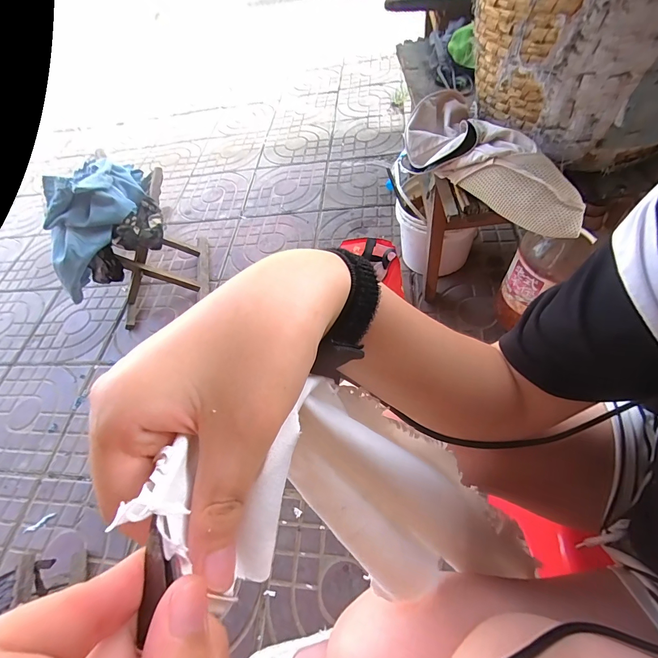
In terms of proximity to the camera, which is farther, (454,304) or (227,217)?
(227,217)

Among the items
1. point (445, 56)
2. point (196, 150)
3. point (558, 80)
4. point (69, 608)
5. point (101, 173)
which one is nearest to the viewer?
point (69, 608)

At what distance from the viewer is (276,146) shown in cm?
171.2

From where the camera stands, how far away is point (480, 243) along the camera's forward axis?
1.095 meters

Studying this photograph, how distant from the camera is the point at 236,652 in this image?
0.644 m

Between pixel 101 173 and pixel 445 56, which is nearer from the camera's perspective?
pixel 101 173

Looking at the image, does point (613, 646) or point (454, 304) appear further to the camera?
point (454, 304)

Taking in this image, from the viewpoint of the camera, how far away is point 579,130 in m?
0.464

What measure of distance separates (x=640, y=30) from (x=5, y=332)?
158.8 centimetres

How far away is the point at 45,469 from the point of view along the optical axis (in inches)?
34.41

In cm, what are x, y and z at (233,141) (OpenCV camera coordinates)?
(-49.0, -95.8, 178.0)

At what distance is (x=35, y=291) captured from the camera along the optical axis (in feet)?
4.001

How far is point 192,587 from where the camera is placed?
0.103 meters

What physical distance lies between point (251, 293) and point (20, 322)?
140.6 cm

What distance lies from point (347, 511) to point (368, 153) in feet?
5.716

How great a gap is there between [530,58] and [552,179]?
0.154 meters

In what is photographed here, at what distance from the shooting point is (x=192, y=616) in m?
0.099

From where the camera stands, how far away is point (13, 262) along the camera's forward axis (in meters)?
1.311

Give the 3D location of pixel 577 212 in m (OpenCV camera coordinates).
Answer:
(0.326, -0.153, 0.458)

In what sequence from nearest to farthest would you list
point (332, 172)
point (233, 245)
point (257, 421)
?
point (257, 421) < point (233, 245) < point (332, 172)

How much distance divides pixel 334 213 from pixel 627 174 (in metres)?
0.943

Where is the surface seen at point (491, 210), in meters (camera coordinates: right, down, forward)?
(0.241, -0.176, 0.519)

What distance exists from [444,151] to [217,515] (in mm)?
555
